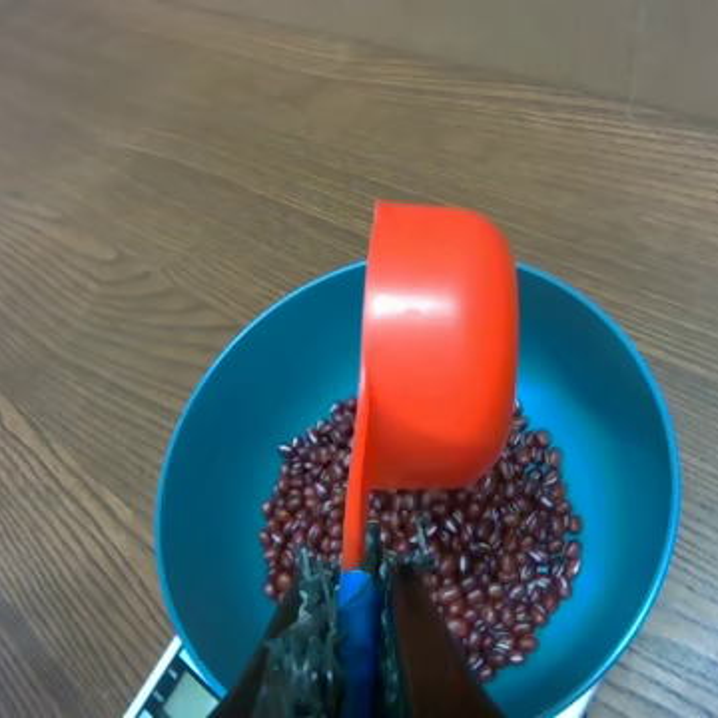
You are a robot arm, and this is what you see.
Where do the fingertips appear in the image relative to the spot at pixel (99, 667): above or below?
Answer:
The fingertips appear above the spot at pixel (99, 667) in the image.
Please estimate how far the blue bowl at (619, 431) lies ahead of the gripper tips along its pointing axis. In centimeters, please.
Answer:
12 cm more.
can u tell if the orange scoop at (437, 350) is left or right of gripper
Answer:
Right, that's it.
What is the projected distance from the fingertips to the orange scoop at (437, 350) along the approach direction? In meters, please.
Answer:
0.03 m in the pointing direction.
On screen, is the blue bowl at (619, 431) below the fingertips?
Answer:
No.
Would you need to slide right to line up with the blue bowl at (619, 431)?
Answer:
Yes.
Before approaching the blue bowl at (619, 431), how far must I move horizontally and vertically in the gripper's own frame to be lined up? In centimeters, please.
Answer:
Shift 8 cm right and 4 cm down.
